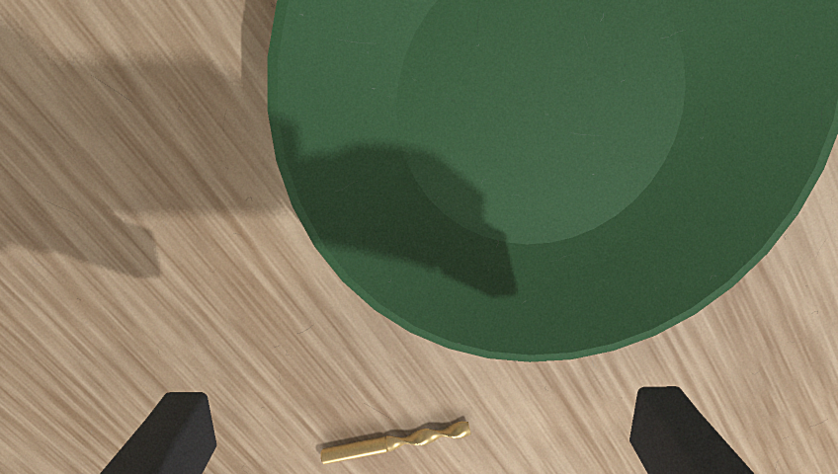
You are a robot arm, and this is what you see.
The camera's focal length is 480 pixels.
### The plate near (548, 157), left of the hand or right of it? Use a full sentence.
Measured against the claw, the plate near (548, 157) lies right.

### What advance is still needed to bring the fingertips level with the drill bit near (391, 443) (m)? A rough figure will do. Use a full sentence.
The along-axis distance from the fingertips to the drill bit near (391, 443) works out to 0.07 m.

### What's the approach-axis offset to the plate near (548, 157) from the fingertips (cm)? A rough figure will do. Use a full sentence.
Along the tool axis, the plate near (548, 157) sits beyond the tool tip by 7 cm.

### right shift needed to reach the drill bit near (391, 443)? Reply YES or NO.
NO

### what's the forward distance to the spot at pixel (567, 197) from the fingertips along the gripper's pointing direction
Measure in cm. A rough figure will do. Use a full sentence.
The along-axis distance from the fingertips to the spot at pixel (567, 197) works out to 7 cm.

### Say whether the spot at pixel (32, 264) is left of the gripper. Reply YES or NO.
YES

